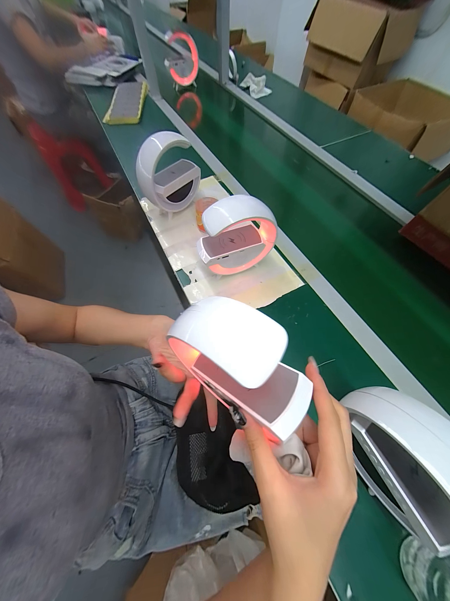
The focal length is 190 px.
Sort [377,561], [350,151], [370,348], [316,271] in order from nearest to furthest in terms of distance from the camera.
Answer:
[377,561] → [370,348] → [316,271] → [350,151]

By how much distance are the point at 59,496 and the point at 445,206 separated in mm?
709

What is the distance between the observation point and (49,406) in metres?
0.20

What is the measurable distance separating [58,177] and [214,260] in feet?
5.66

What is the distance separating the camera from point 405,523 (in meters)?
0.22

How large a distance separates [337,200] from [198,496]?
0.86m

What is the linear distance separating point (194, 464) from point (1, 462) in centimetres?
33.6

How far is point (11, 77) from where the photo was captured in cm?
98.8

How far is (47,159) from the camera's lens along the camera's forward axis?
4.261ft

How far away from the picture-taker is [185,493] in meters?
0.39

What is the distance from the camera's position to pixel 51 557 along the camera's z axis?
0.16m

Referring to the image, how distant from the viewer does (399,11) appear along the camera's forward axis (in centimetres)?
107.0

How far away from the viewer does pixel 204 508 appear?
0.38 metres

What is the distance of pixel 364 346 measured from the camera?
36.5cm

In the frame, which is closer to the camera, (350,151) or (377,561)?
(377,561)

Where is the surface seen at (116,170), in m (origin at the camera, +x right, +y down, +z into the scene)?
(-0.800, -0.964, 1.437)

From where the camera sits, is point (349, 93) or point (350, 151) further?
point (349, 93)

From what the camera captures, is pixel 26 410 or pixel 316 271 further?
pixel 316 271

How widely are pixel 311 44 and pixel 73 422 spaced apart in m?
2.27

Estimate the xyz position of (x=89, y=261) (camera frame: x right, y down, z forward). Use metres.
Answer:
(-1.323, -0.377, 1.899)

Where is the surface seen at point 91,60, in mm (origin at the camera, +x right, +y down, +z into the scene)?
(-648, -1164, 944)

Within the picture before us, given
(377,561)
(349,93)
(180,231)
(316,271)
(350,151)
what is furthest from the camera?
(349,93)

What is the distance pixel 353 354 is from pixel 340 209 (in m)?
0.49
